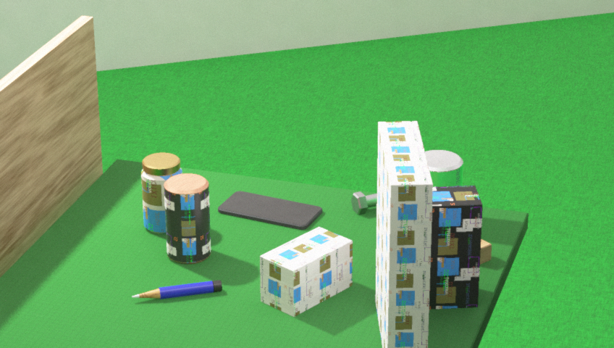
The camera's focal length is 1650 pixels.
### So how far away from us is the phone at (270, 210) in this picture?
Somewhere near 2.61 metres.

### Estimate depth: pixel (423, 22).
It's 5.14 metres away.

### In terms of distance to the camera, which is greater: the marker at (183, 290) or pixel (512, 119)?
Probably pixel (512, 119).

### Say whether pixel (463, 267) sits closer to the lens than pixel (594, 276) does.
Yep

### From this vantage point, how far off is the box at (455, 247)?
Approximately 2.30 metres.

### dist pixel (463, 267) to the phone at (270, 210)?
The distance is about 0.41 metres.

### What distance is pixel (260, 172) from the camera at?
Approximately 4.25 metres.

